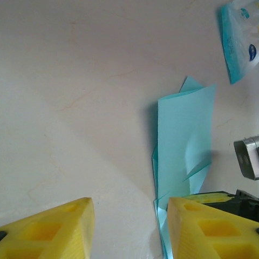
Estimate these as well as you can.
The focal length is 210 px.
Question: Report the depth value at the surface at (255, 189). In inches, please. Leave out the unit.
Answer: 14.7

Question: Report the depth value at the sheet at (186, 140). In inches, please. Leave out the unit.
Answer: 9.2

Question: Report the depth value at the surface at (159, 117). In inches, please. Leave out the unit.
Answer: 8.0

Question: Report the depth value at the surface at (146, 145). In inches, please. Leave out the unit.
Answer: 7.9

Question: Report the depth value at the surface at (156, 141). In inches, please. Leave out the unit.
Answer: 8.2

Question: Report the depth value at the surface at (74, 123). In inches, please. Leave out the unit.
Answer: 6.1

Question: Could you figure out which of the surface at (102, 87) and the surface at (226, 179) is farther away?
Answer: surface at (226, 179)

